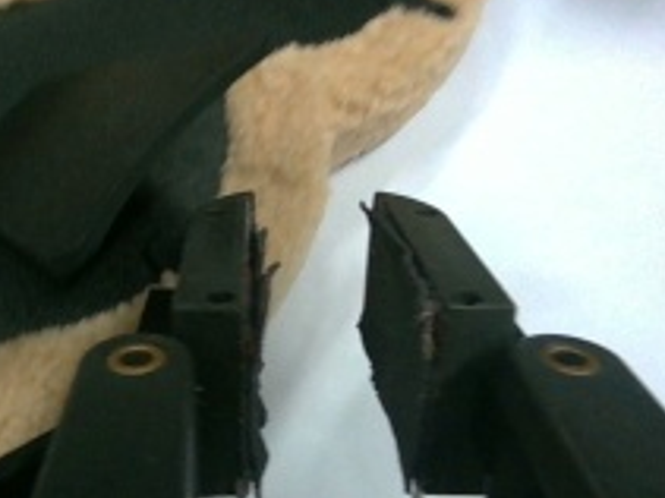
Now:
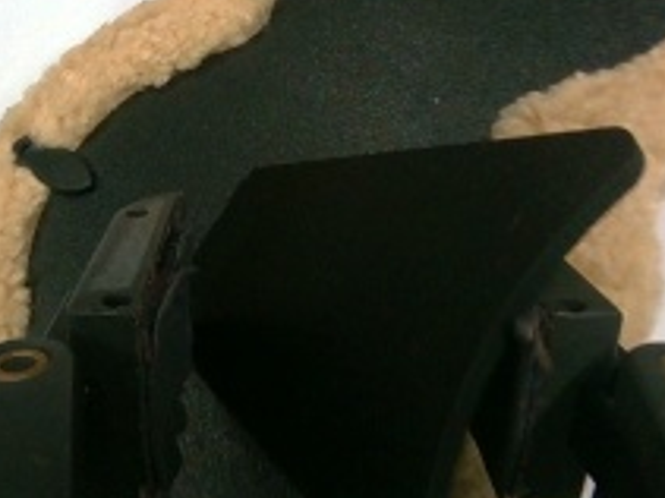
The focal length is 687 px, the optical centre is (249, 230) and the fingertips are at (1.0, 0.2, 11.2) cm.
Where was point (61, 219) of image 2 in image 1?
out of view
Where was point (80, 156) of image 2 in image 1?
out of view
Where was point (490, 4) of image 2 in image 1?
out of view
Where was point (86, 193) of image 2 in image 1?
out of view
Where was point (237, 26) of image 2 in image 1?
out of view
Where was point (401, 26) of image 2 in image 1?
out of view
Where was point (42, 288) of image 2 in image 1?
out of view
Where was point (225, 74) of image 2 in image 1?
[29, 17]
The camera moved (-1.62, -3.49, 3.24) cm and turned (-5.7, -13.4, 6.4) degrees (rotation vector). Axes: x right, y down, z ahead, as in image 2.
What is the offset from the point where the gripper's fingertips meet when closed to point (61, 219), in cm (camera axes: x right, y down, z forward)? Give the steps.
Match in image 1: out of view, so can't triangulate
Depth by eye ≈ 13.8 cm
Right of the camera = (x - centre x) * depth / focal length = (61 - 249) * 13.8 / 687 = -3.8 cm
Down from the camera = (y - centre y) * depth / focal length = (219 - 230) * 13.8 / 687 = -0.2 cm
Offset = (right, down, depth) - fingertips = (-3.8, -0.2, 13.8) - (1.0, 0.2, 11.2) = (-4.8, -0.4, 2.6) cm
Would closing now pinch that exact spot? no
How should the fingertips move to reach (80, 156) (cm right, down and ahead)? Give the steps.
Match in image 1: out of view, so can't triangulate
Depth by eye ≈ 14.3 cm
Right of the camera = (x - centre x) * depth / focal length = (80 - 249) * 14.3 / 687 = -3.5 cm
Down from the camera = (y - centre y) * depth / focal length = (156 - 230) * 14.3 / 687 = -1.5 cm
Offset = (right, down, depth) - fingertips = (-3.5, -1.5, 14.3) - (1.0, 0.2, 11.2) = (-4.5, -1.7, 3.1) cm
Would closing now pinch that exact spot? no
